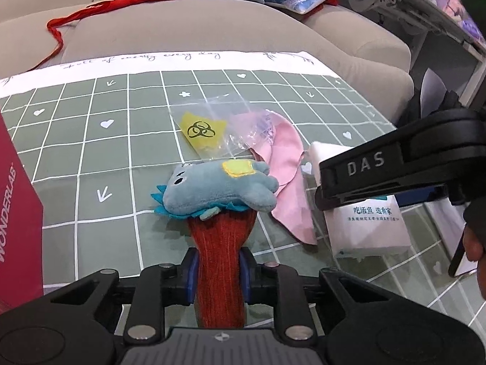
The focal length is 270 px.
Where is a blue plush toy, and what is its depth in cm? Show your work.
Location: (207, 187)
Opposite edges: (211, 161), (217, 213)
Size in pixels = sqrt((217 - 211)^2 + (213 - 161)^2) = 52 px
Actual size ≈ 3.1 cm
Depth = focal length * actual size / size in pixels = 270 * 3.1 / 52 = 16.1 cm
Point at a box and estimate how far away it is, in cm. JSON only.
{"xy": [3, 228], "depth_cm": 10.6}
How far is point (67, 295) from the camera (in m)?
0.07
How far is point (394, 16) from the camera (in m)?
1.04
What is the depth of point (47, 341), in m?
0.05
